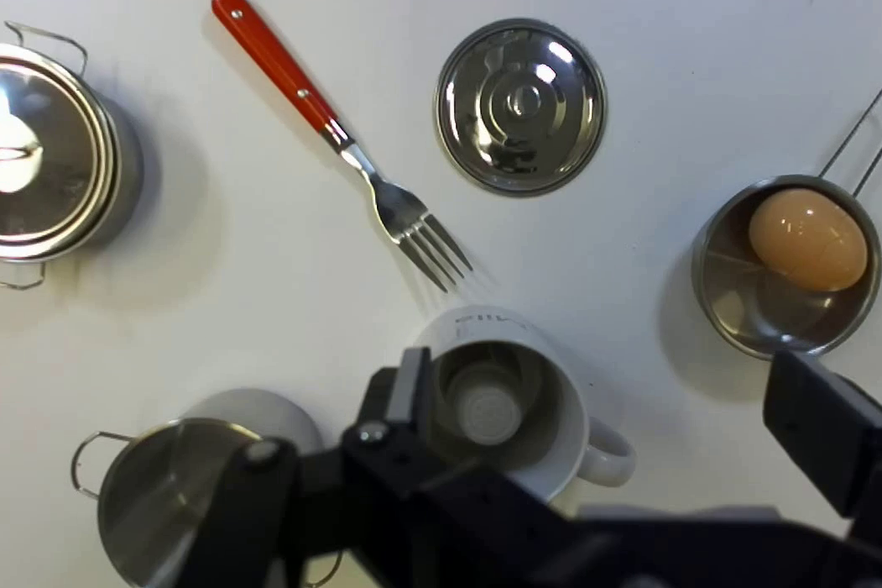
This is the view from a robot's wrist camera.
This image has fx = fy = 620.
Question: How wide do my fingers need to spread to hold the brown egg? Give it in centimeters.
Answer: The brown egg is roughly 6.1 cm across.

